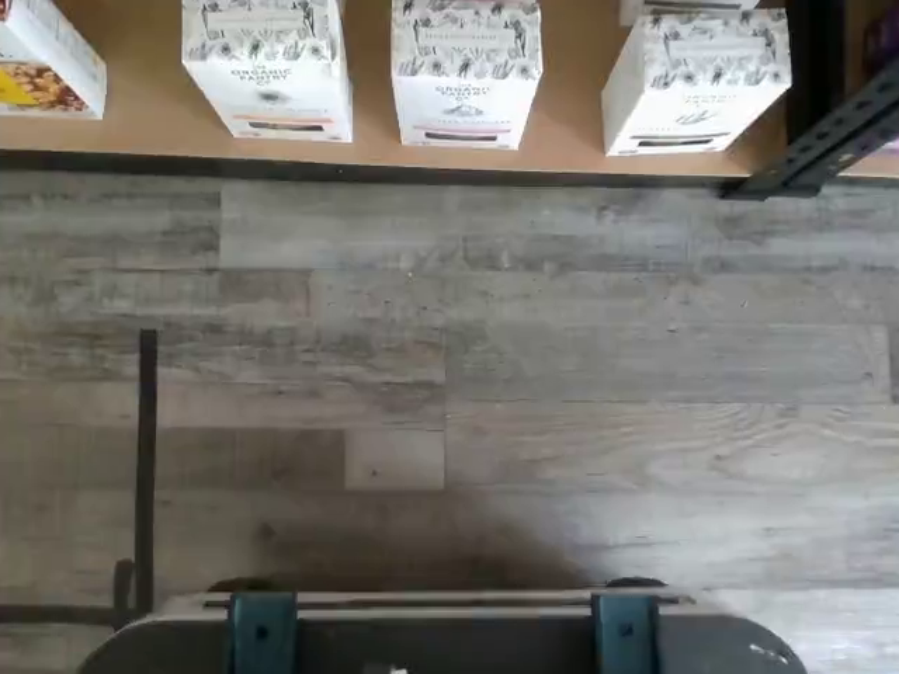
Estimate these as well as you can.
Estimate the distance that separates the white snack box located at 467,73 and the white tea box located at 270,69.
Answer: Around 16.1 cm
